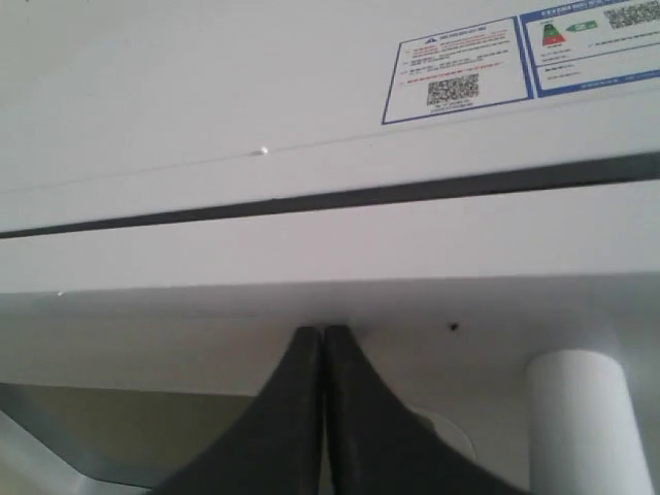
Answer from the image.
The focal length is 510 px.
Query: So which is further, the point at <431, 62> or the point at <654, 105>?
Result: The point at <431, 62>.
Query: So how much further back is the point at <539, 25> than the point at <565, 341>, then?
Result: 0.077 m.
Query: What's the depth to the point at <299, 117>?
Result: 0.186 m.
